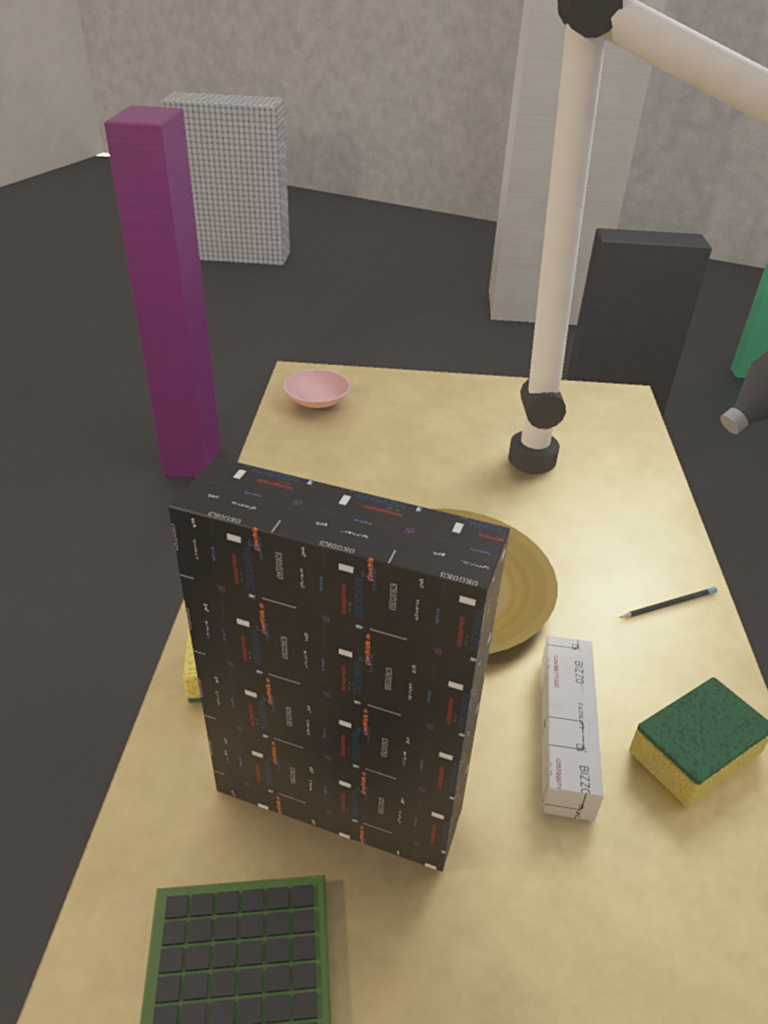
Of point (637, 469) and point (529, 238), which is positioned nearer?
point (637, 469)

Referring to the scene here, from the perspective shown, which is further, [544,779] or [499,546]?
[544,779]

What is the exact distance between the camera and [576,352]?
2117 mm

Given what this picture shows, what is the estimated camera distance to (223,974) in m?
0.56

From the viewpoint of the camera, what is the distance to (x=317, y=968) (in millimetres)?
566

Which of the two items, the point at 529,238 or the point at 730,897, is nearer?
the point at 730,897

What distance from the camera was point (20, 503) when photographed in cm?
219.0

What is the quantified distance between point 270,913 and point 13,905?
0.99m

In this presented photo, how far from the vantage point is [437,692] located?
20.11 inches

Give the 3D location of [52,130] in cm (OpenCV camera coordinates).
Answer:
(-194.9, -224.3, 463.7)

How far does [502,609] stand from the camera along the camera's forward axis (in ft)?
2.86

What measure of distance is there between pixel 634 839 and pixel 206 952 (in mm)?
356

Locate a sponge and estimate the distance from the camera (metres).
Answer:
(700, 740), 0.701 metres

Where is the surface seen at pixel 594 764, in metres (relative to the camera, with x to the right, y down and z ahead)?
(0.181, 0.218, 0.680)

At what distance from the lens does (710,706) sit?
0.73 metres

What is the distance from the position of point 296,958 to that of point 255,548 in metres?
0.31

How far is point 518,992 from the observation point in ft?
1.87

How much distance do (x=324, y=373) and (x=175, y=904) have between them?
83.5cm

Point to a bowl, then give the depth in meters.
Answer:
(317, 387), 1.246 meters
